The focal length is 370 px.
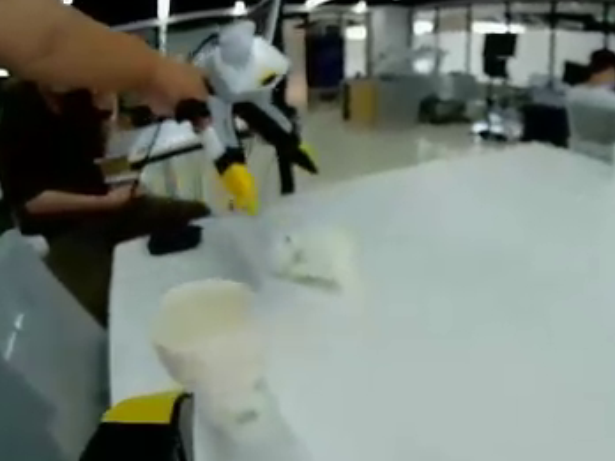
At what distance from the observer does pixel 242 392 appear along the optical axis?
0.234 meters

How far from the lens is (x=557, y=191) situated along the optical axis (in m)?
0.646

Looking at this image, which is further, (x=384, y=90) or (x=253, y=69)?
(x=384, y=90)

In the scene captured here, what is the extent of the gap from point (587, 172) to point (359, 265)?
71.8 centimetres

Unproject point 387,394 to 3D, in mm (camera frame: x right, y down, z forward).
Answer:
(61, 136, 283)

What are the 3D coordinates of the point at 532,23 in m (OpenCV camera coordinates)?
(3.320, -3.370, 4.483)

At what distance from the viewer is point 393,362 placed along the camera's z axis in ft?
1.038

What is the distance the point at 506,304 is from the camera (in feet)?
1.183

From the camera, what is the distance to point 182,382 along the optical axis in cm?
22.5

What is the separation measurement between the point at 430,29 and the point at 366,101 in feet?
6.149

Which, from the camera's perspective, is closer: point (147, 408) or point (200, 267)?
point (147, 408)

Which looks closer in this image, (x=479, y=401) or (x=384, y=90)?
(x=479, y=401)

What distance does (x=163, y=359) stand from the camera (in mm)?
220

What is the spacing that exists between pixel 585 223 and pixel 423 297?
1.189 ft

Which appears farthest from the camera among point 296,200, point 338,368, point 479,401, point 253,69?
point 296,200

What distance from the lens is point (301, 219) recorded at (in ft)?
2.076

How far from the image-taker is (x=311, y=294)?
0.433 meters

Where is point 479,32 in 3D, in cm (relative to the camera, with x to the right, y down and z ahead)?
(258.5, -326.5, 499.2)

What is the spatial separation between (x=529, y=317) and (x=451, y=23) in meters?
6.352

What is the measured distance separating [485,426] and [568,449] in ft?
0.227

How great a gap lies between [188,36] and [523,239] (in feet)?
21.664

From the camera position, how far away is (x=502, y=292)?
38.1 centimetres

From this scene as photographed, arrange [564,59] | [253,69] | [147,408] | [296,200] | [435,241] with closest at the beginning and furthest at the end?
[147,408] → [253,69] → [435,241] → [296,200] → [564,59]
